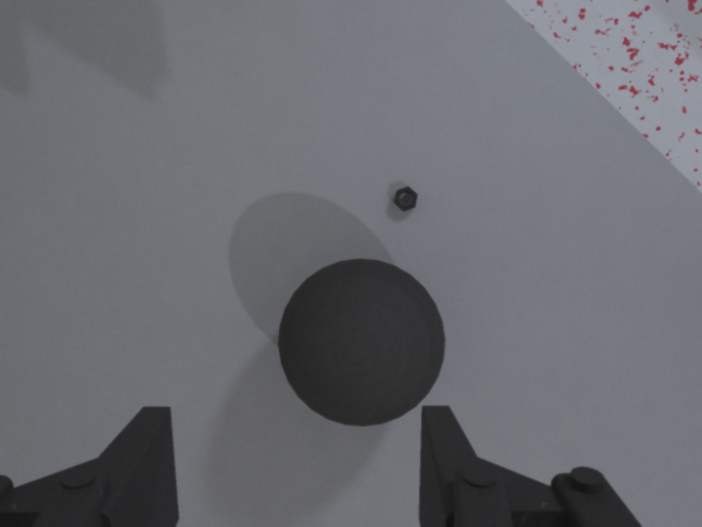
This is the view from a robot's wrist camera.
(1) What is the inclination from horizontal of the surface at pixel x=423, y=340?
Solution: 49 deg
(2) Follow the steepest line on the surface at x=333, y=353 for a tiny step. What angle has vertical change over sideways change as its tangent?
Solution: 11 deg
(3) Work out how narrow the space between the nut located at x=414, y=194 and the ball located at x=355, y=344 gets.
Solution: 3.1 cm
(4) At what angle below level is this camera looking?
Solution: 86 deg
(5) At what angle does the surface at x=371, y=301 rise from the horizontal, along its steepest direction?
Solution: 37 deg
